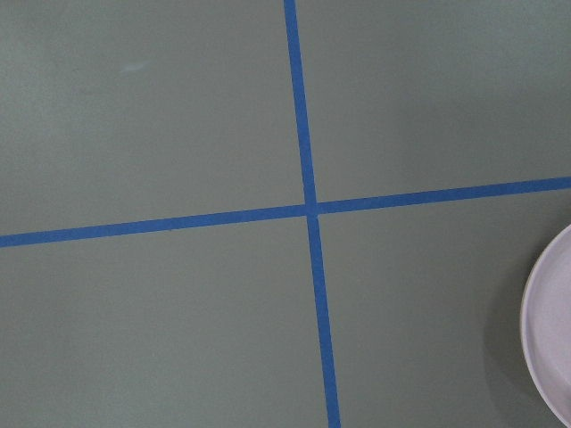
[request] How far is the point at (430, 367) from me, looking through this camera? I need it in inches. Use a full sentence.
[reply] Along the camera's viewing axis, the point at (430, 367) is 13.6 in out.
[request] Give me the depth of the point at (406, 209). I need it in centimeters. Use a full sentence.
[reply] Seen from the camera, the point at (406, 209) lies at a depth of 35.4 cm.
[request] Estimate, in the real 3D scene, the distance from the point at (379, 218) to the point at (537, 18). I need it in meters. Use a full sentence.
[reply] The vector from the point at (379, 218) to the point at (537, 18) has a length of 0.225 m.
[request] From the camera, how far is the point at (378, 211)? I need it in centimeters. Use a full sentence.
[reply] The point at (378, 211) sits 35.4 cm from the camera.
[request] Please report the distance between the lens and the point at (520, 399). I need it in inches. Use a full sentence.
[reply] Relative to the camera, the point at (520, 399) sits at a depth of 13.5 in.
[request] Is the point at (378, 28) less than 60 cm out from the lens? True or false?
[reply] True.
